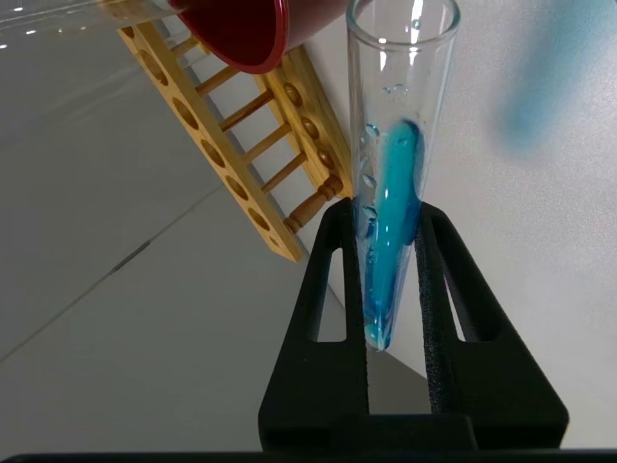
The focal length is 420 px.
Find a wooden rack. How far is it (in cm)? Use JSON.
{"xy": [291, 89], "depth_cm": 30.0}
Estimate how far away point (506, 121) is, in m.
0.20
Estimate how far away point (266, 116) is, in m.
0.39
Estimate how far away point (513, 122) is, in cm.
19.8
